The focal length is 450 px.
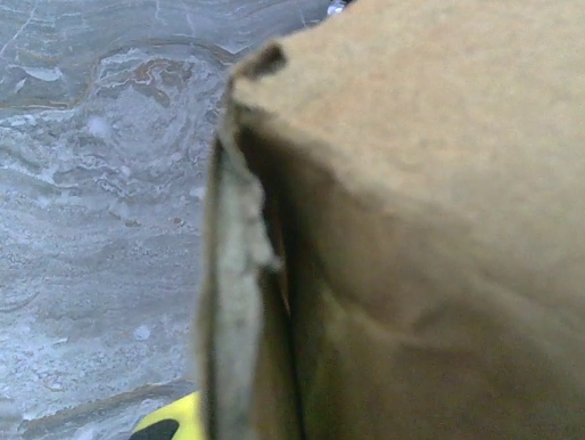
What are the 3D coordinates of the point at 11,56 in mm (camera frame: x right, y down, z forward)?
(-239, -139, 389)

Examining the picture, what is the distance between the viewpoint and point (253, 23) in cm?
42.3

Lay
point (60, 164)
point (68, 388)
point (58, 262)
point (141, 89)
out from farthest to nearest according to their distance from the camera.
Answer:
1. point (141, 89)
2. point (60, 164)
3. point (58, 262)
4. point (68, 388)

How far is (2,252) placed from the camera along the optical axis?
335 mm

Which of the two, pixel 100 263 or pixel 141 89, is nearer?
pixel 100 263

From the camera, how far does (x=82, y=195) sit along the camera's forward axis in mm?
354

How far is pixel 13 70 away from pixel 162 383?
11.33 inches

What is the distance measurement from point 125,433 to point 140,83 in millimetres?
273

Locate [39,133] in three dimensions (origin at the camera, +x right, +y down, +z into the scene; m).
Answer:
(-0.203, -0.069, 0.368)

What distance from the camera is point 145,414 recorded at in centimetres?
30.8

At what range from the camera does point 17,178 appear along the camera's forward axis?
0.354m

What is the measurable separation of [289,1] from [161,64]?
14.2cm

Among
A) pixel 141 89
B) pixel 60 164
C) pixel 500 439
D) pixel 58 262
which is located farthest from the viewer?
pixel 141 89

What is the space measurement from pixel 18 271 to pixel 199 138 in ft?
0.540

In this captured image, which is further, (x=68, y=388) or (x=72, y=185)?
(x=72, y=185)

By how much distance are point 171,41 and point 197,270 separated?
0.214 m

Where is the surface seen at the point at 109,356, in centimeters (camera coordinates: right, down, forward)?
(-12.5, 9.3, 31.8)

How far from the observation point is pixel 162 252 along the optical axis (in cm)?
34.5

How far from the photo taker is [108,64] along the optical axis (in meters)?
0.394

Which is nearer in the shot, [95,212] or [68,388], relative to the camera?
[68,388]

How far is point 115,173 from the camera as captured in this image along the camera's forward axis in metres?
0.362

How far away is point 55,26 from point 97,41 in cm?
4.0

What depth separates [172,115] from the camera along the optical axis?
38.3cm
